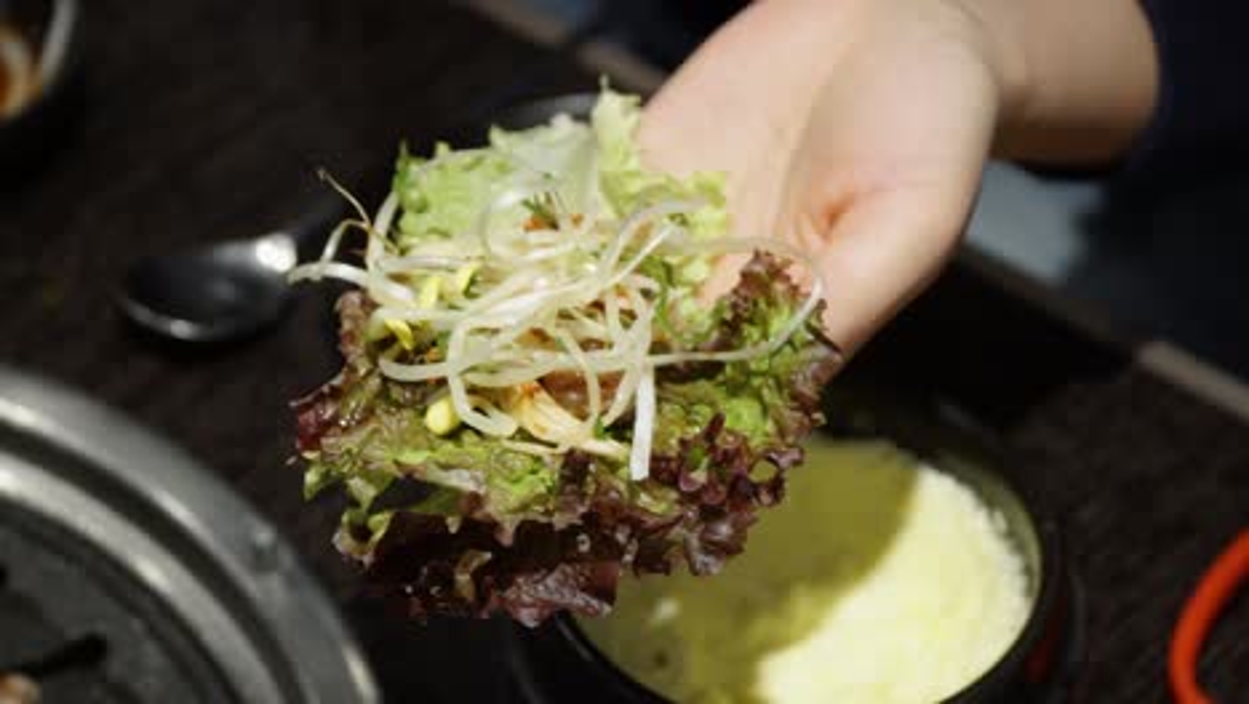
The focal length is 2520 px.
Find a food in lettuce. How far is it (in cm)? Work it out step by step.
Location: (553, 374)
Edge pixels: (340, 529), (772, 241)
Size in the image = √((772 − 340)² + (529 − 241)²) = 519 px
Real size ≈ 13.5 cm
Distance = focal length × real size / size in the image = 2520 × 13.5 / 519 = 65.5 cm
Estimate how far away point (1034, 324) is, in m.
0.87
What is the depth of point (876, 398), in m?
0.80
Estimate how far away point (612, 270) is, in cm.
68.1
